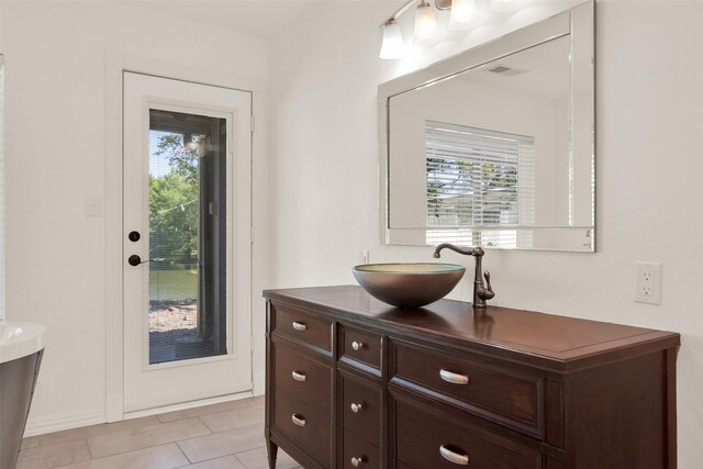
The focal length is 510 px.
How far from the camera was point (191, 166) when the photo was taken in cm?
333

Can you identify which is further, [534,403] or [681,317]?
[681,317]

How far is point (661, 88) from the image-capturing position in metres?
1.40

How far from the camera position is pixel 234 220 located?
136 inches

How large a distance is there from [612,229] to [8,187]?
2919 millimetres

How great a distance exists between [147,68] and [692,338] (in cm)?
310

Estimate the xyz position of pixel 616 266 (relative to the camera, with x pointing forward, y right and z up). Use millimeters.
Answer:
(1508, 783, -94)

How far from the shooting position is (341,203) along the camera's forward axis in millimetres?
2814

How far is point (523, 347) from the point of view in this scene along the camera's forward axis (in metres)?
1.19

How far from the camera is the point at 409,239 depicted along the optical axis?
2.30 metres

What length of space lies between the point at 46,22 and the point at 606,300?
3.14 metres

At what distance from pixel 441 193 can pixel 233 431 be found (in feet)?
5.94

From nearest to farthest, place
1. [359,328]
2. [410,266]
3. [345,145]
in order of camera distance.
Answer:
[359,328]
[410,266]
[345,145]

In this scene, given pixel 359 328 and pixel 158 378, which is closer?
pixel 359 328

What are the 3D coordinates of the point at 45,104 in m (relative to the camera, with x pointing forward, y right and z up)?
(2.86, -1.71, 0.73)

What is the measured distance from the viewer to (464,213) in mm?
2035

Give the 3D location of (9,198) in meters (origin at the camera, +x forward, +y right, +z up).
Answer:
(2.77, -1.85, 0.20)

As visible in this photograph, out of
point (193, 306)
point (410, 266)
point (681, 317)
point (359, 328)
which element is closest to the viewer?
point (681, 317)

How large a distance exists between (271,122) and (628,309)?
2670 mm

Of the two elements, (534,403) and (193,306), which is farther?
(193,306)

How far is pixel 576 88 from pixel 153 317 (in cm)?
274

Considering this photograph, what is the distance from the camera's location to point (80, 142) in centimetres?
296

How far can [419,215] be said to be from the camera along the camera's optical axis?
2260 mm
